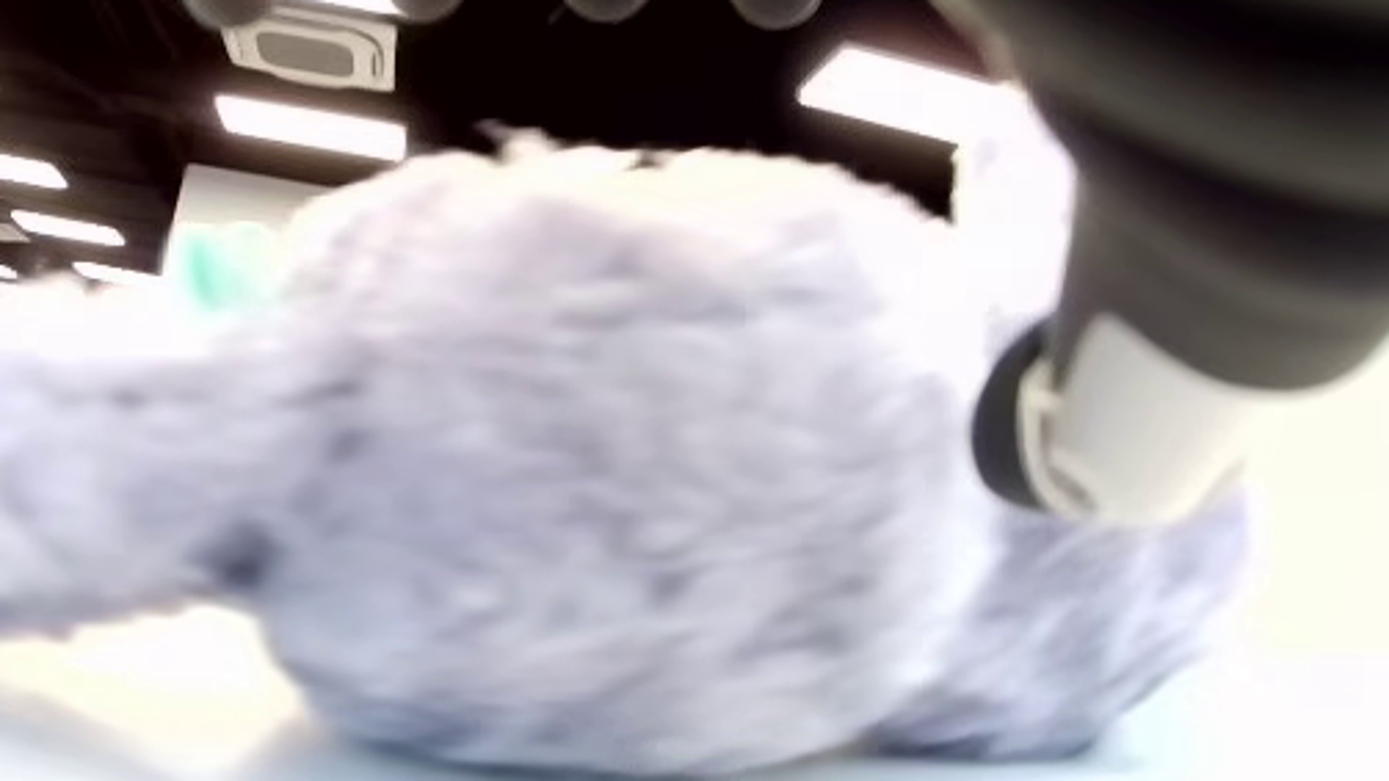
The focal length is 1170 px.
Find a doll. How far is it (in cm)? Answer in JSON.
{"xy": [625, 451], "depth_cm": 11.6}
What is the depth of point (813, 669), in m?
0.123
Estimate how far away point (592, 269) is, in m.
0.120
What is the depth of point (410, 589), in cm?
11.7
